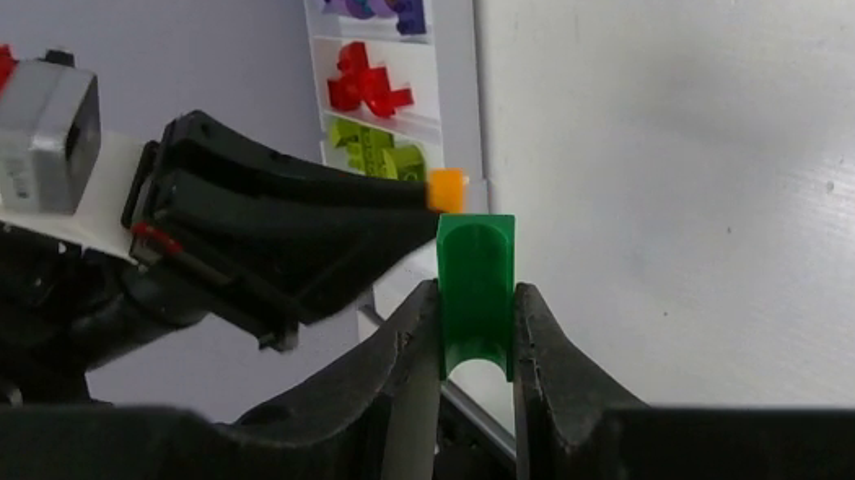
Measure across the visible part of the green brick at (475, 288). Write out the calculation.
Physical size ≈ 3.2 cm
Edges: (475, 215), (475, 358)
Size in the image = 358 - 215 = 143 px
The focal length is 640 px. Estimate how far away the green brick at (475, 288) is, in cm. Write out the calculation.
Depth = focal length × physical size / size in the image = 640 × 3.2 / 143 = 14.3 cm
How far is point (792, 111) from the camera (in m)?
0.30
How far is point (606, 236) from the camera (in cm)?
43.3
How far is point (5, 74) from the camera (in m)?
0.22
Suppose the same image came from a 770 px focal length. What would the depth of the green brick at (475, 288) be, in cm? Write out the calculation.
Depth = focal length × physical size / size in the image = 770 × 3.2 / 143 = 17.2 cm
